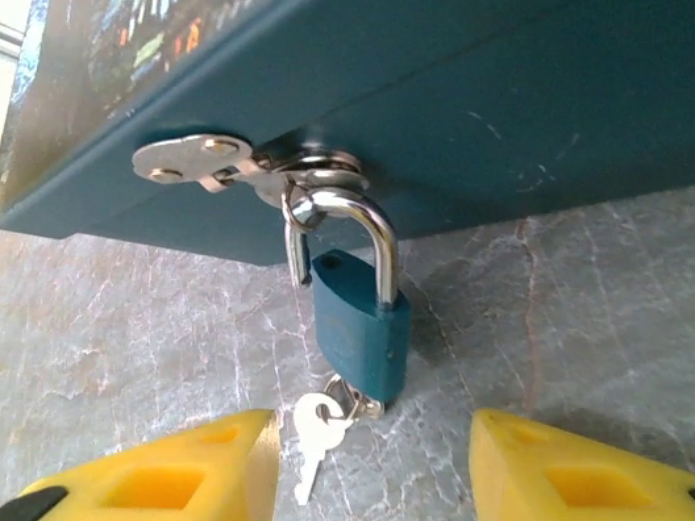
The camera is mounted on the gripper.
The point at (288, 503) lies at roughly 0.142 metres from the camera.
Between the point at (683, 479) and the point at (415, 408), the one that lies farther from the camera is the point at (415, 408).
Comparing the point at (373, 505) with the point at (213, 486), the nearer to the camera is the point at (213, 486).
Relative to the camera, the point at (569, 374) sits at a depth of 0.093 metres.
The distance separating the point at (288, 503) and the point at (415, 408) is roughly 0.052 metres.
